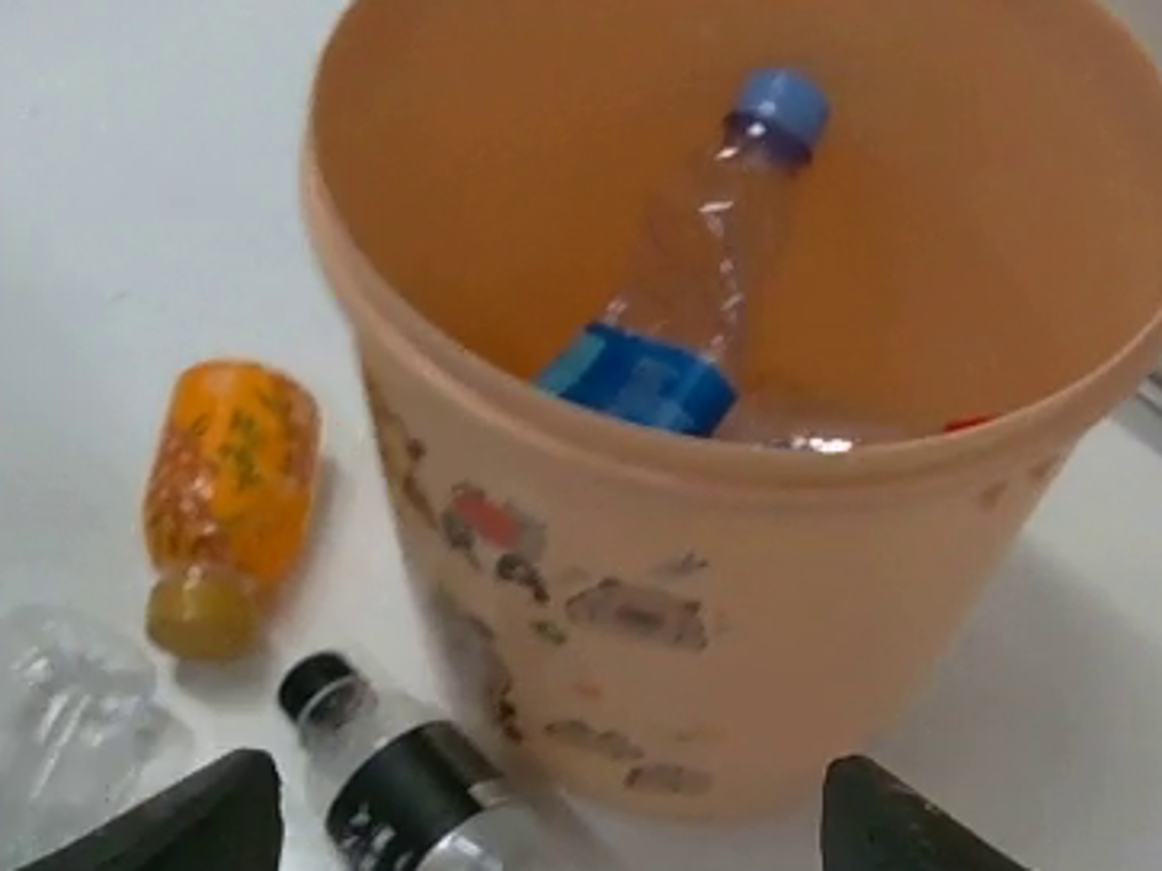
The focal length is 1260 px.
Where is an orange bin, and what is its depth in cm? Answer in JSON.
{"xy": [824, 667], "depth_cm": 36.3}
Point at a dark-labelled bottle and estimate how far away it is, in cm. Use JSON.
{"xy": [414, 827], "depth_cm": 41.8}
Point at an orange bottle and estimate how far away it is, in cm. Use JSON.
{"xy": [232, 488], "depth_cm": 49.0}
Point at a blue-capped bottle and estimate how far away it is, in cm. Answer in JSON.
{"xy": [680, 283], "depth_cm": 43.3}
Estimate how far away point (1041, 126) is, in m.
0.380
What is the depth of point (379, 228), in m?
0.373
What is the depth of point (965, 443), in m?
0.274
